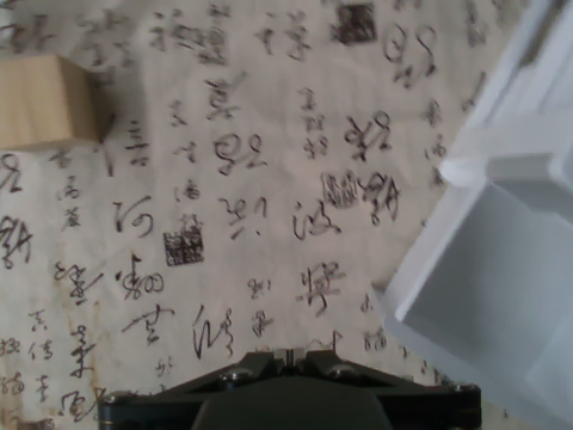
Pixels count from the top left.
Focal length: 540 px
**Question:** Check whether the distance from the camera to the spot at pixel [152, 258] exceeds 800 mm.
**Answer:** No

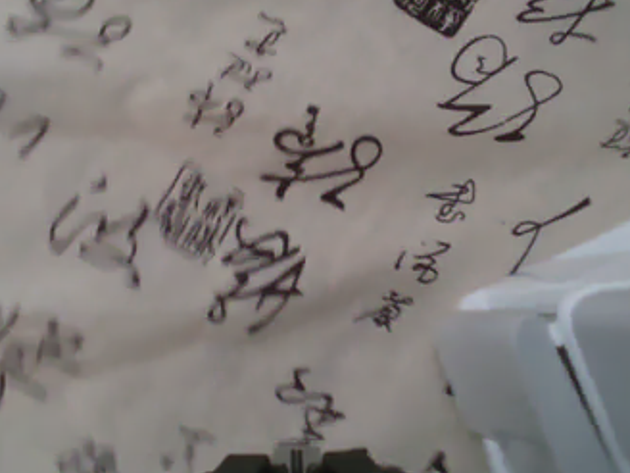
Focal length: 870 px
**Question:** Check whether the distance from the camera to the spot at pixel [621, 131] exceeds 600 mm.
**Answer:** No

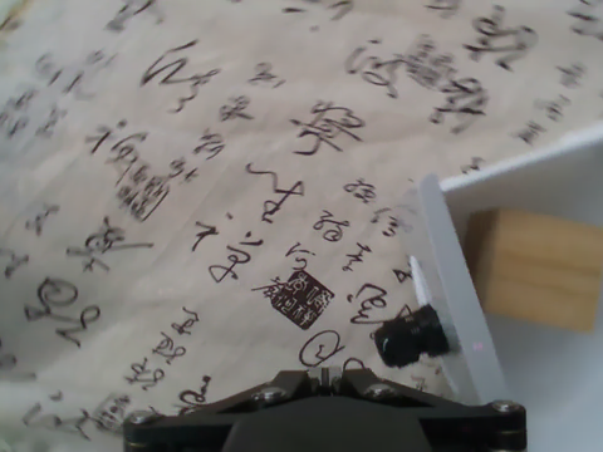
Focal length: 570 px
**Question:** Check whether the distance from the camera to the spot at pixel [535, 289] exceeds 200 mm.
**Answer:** Yes

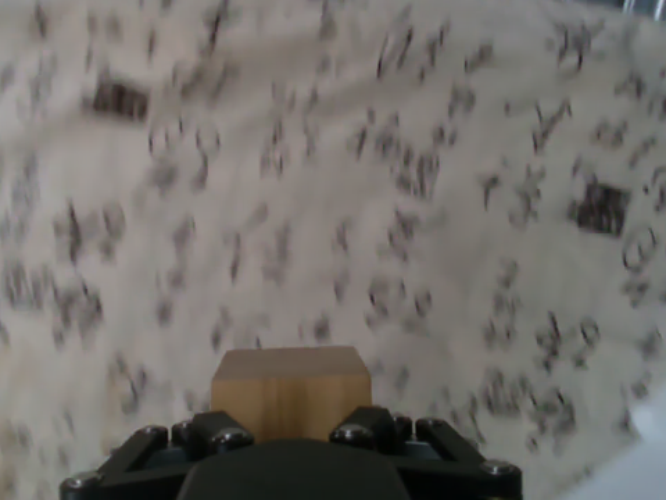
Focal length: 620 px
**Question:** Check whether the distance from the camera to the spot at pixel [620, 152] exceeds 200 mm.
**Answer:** Yes

